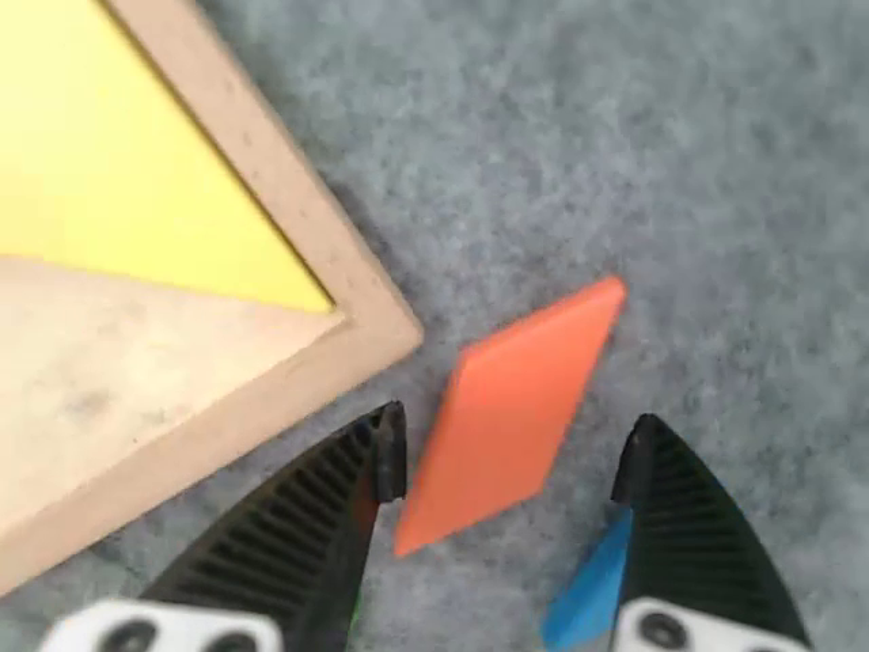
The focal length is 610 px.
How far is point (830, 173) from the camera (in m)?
0.12
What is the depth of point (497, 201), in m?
0.12
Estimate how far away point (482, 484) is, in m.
0.13
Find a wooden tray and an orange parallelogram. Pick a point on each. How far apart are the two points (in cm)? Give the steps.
Wooden tray: at (272, 393), depth ≈ 11.9 cm
Orange parallelogram: at (508, 408), depth ≈ 12.4 cm
Offset across the image ≈ 4.7 cm
Depth offset = 12.4 - 11.9 = 0.5 cm
Total distance = √(offset across the image² + depth offset²) = √(4.7² + 0.5²) = 4.7 cm
